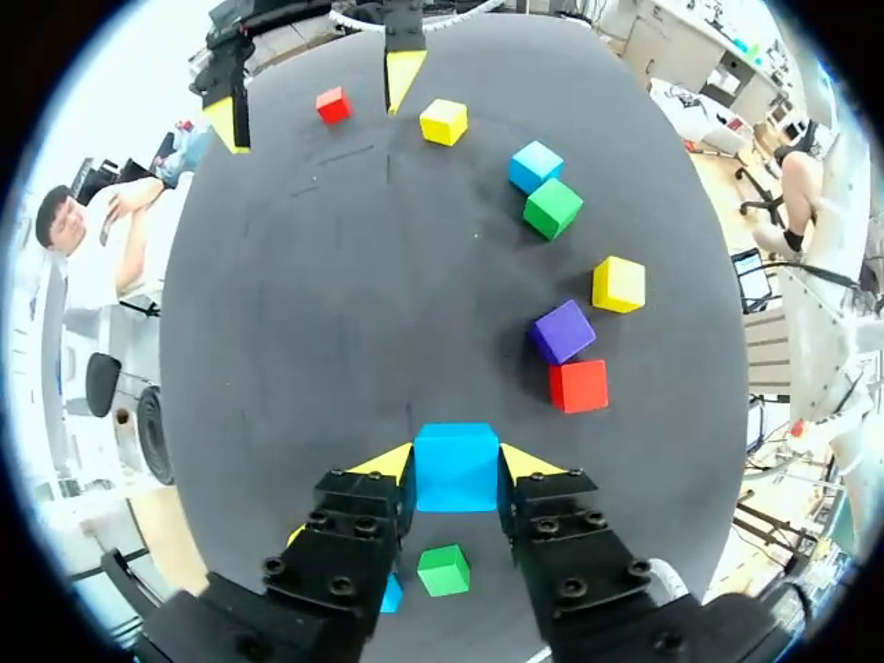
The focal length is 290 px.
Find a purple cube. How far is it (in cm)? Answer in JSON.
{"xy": [562, 332], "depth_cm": 16.9}
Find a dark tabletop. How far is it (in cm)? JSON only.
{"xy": [347, 318], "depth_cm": 21.1}
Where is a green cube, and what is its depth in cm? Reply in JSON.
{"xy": [444, 571], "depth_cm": 15.7}
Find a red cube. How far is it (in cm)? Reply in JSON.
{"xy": [578, 386], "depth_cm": 16.5}
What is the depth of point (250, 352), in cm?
21.5
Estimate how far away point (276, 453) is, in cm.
20.3
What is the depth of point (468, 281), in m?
0.208
